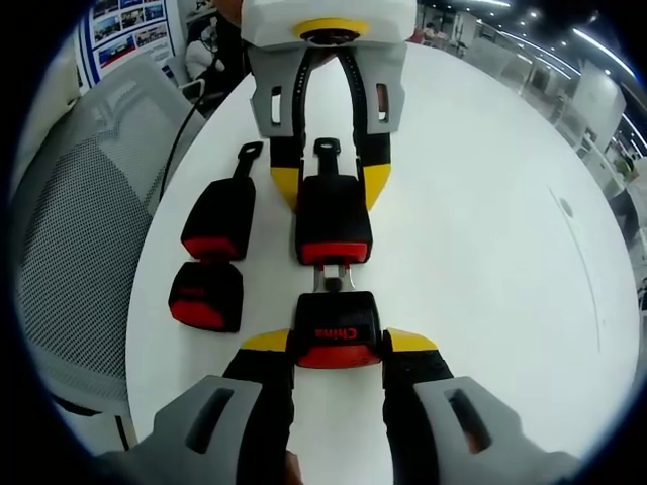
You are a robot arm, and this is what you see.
The actual distance between the point at column 364, row 318 and the point at column 371, row 147 is close to 11 cm.
For the point at column 412, row 228 versus the point at column 335, row 269, closer to the camera is the point at column 335, row 269.
The vector from the point at column 368, row 114 to the point at column 199, row 149 has a length of 25 cm.
The point at column 371, row 147 lies at roughly 14 cm from the camera.
The depth of the point at column 368, row 114 is 12 cm.
In this image, the point at column 199, row 149 is behind the point at column 364, row 318 by roughly 13 cm.
From the viewpoint of this photo, the point at column 296, row 266 is 16 cm away.
In the real scene, the point at column 335, row 269 and the point at column 412, row 228 are separated by 8 cm, point to point.
